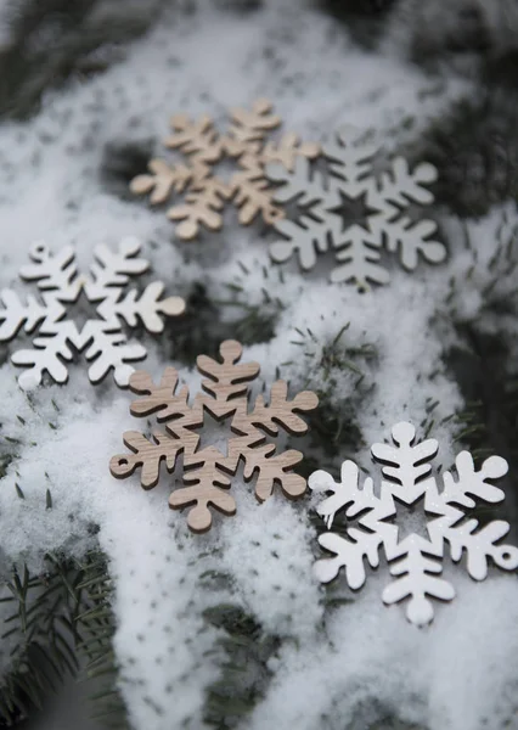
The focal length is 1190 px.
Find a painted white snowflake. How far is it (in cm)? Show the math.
Position in the image: (352, 222)
Endpoints: (275, 194), (435, 230)
Size in pixels = √((435 - 275)² + (230 - 194)²) = 164 px
True size ≈ 3.7 cm
Distance from the camera = focal length × true size / size in pixels = 1190 × 3.7 / 164 = 26.8 cm
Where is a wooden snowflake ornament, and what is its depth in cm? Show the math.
Position in the image: (209, 458)
Endpoints: (124, 443), (307, 428)
Size in pixels = √((307 - 124)² + (443 - 428)²) = 184 px
True size ≈ 3.4 cm
Distance from the camera = focal length × true size / size in pixels = 1190 × 3.4 / 184 = 22.0 cm
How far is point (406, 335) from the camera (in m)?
0.240
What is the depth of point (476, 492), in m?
0.215
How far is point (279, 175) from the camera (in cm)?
27.0
